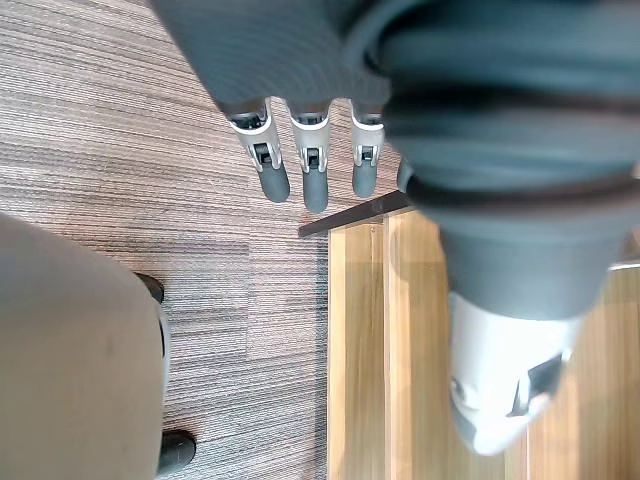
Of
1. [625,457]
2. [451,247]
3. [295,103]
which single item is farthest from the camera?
[625,457]

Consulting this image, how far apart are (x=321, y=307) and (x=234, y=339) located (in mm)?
181

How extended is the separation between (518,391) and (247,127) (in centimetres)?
12.1

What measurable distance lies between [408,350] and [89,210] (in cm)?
50.9

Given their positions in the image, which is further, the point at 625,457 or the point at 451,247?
the point at 625,457

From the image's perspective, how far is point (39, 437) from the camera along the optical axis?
0.396ft

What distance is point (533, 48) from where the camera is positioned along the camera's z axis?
0.132 feet

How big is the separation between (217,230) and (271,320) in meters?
0.20

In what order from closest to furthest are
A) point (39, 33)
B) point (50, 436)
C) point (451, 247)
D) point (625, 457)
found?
point (451, 247) → point (50, 436) → point (625, 457) → point (39, 33)

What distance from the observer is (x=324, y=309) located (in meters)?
0.63

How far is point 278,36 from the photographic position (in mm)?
64

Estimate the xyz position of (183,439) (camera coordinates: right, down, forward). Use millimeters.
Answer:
(-236, 312, 496)

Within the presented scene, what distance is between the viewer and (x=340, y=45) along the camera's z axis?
6.3 centimetres

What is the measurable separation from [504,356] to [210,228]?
540 mm

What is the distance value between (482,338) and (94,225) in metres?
0.56

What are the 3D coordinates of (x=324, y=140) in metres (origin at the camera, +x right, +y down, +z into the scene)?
(-0.001, -0.050, 0.139)

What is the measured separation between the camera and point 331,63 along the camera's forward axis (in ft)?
0.23

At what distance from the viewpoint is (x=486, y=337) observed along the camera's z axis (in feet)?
0.20

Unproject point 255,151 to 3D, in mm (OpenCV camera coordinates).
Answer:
(-33, -45, 140)

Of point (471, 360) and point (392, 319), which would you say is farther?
point (392, 319)

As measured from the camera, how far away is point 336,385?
1.736ft

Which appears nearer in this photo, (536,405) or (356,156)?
(536,405)

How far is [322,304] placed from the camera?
2.071 feet
